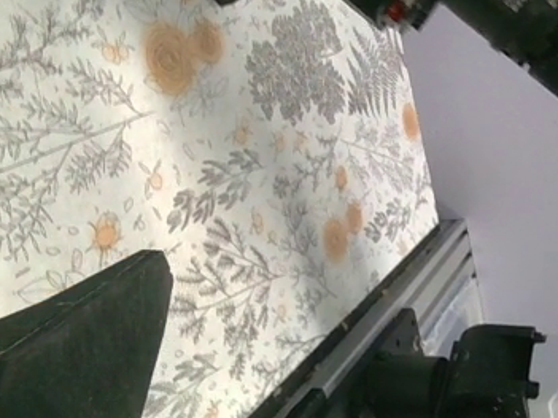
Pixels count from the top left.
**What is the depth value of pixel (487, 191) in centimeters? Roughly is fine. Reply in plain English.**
Looks like 81 centimetres.

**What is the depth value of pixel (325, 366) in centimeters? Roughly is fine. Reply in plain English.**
Looks like 55 centimetres.

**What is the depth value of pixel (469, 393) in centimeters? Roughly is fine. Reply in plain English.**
Looks like 50 centimetres.

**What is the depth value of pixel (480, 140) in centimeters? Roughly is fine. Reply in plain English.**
Looks like 80 centimetres.

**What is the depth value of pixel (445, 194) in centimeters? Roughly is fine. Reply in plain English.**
Looks like 85 centimetres.

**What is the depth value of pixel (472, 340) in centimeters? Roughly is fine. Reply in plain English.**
Looks like 54 centimetres.

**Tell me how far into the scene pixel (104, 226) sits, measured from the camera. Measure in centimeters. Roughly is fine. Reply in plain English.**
That's 38 centimetres.

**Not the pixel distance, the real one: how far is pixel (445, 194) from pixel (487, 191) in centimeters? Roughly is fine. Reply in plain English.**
Somewhere around 5 centimetres.

